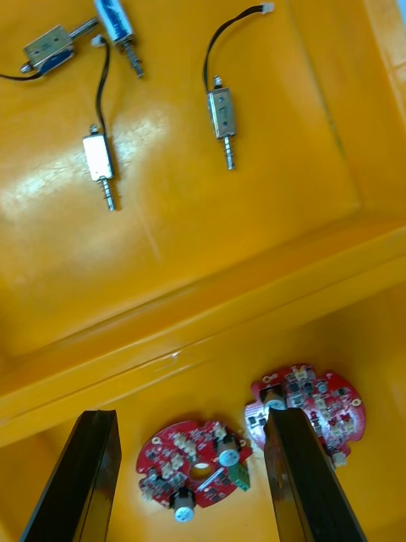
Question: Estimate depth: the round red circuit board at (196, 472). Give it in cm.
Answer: Approx. 28 cm

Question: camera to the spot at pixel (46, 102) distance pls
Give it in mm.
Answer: Approx. 231 mm

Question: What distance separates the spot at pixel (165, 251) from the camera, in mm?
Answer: Approx. 247 mm

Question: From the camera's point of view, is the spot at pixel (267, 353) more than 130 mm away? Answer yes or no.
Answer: Yes

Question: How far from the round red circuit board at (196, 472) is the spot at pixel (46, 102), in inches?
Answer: Approx. 12 in

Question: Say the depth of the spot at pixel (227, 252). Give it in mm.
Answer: Approx. 248 mm

